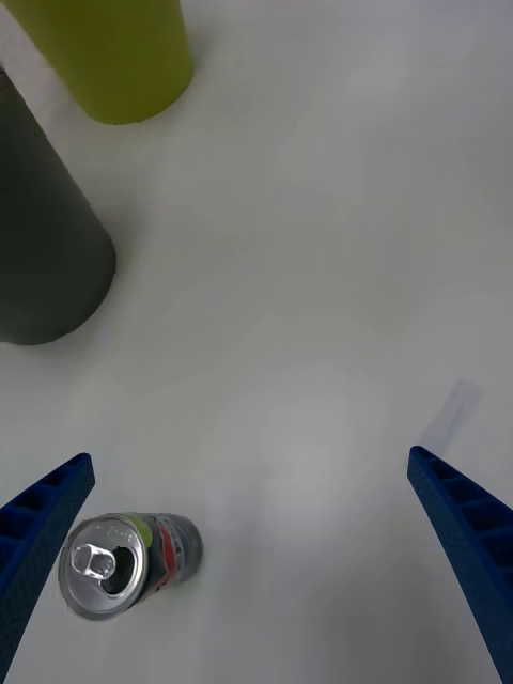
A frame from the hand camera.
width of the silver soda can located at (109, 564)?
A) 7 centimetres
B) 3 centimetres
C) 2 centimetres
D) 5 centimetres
D) 5 centimetres
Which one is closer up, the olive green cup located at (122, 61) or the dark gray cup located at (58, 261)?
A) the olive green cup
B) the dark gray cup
B) the dark gray cup
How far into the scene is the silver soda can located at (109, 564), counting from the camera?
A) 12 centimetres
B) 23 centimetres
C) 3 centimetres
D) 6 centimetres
B) 23 centimetres
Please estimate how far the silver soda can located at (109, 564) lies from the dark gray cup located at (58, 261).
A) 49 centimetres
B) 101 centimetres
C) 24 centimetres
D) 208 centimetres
C) 24 centimetres
